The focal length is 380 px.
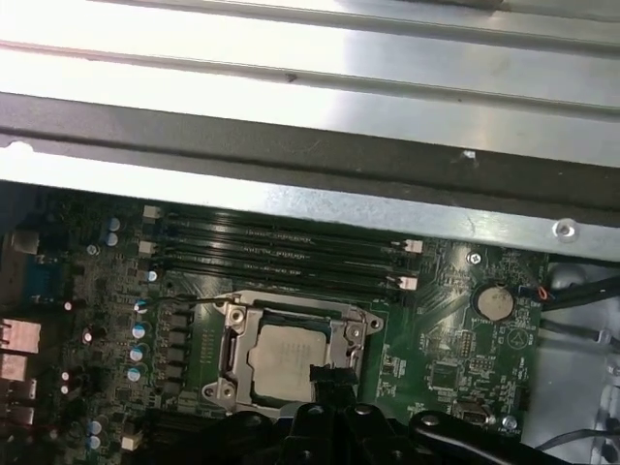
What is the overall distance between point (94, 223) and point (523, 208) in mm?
239

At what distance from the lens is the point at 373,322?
23.3 centimetres

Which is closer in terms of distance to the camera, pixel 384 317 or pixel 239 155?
pixel 239 155

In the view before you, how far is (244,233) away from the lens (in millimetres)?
232

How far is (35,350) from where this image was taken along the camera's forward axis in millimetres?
210

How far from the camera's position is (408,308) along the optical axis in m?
0.230

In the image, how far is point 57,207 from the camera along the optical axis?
23.5 centimetres

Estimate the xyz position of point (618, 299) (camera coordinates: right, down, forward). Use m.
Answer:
(0.196, 0.040, 0.241)

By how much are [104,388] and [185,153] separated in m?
0.221

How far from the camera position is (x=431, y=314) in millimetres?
230

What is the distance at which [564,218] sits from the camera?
3.08 inches

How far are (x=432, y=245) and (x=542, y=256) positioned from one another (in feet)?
0.213

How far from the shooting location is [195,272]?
0.770 feet

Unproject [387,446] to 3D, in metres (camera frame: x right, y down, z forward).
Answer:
(0.019, 0.050, 0.092)

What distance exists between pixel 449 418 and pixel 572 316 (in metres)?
0.186

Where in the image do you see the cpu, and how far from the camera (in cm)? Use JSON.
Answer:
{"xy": [289, 363], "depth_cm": 22.6}

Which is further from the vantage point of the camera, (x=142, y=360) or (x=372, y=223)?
(x=142, y=360)

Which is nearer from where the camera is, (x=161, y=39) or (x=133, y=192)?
(x=133, y=192)
